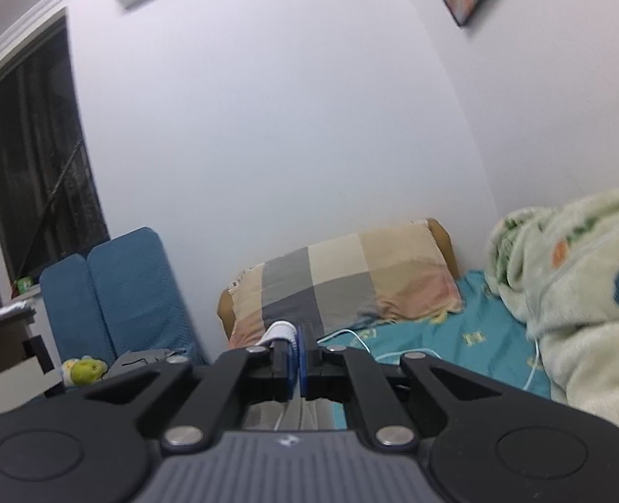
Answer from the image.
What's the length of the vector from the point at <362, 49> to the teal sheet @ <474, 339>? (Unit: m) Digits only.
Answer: 1.15
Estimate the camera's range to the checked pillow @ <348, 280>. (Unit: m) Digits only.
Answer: 1.06
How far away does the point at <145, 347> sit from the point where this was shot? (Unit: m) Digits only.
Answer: 1.34
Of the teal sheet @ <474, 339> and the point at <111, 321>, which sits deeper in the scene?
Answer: point at <111, 321>
